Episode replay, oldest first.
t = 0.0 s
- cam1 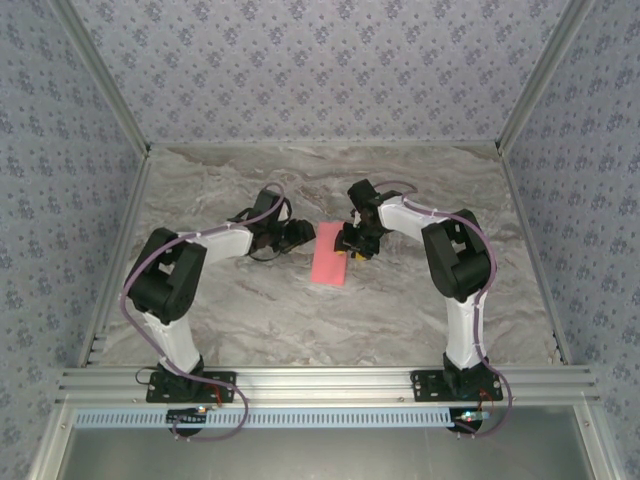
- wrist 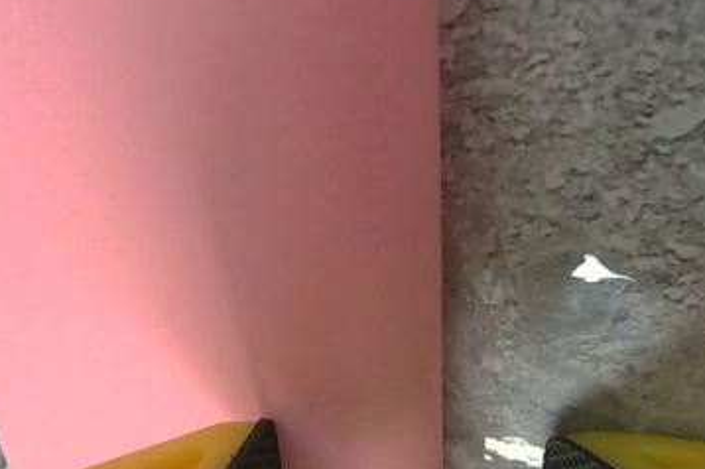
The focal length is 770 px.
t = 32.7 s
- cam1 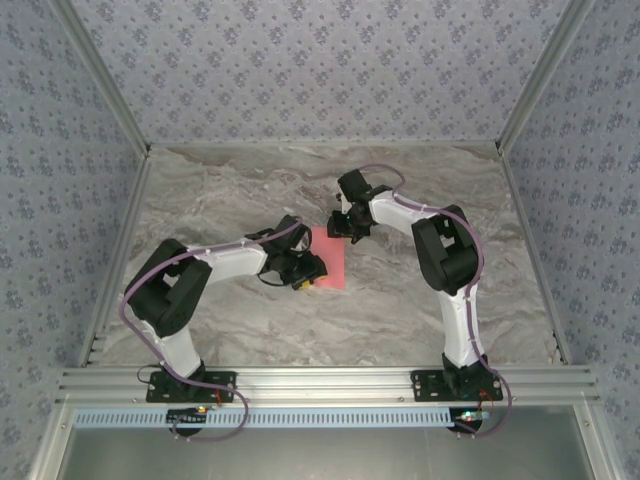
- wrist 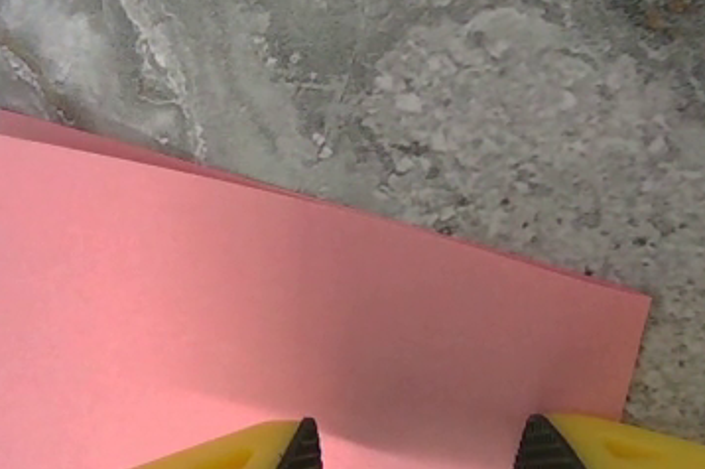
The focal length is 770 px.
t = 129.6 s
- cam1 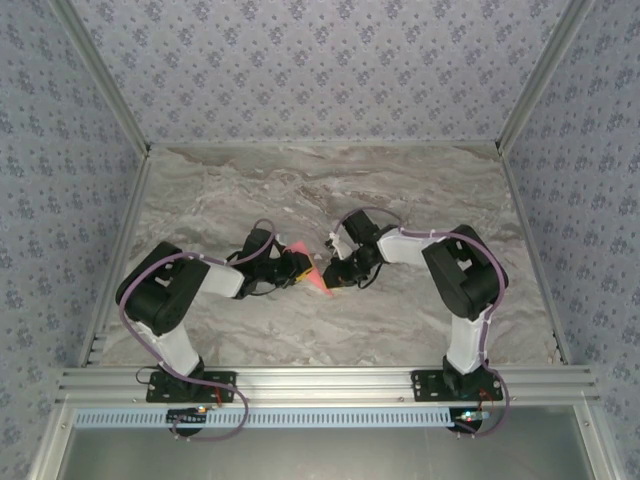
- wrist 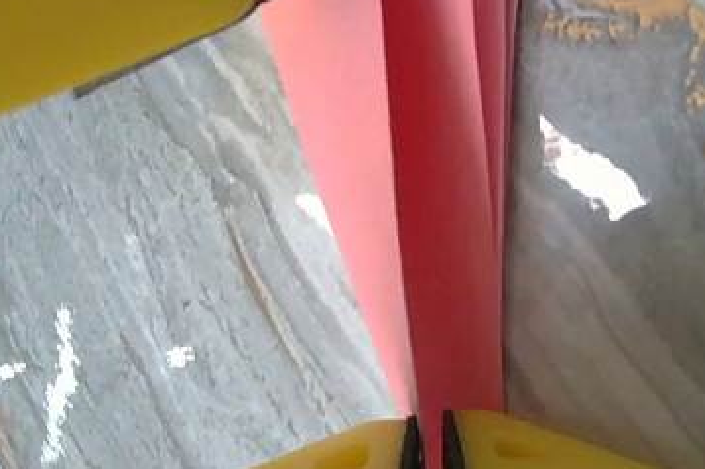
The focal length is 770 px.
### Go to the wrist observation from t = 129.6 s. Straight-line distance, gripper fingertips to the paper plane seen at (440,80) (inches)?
It's 2 inches.

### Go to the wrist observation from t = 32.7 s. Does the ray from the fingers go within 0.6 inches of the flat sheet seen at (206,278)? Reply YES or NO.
NO.

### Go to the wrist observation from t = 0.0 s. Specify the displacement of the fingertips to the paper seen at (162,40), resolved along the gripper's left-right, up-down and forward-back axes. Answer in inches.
Approximately 1 inch left, 2 inches up and 0 inches forward.

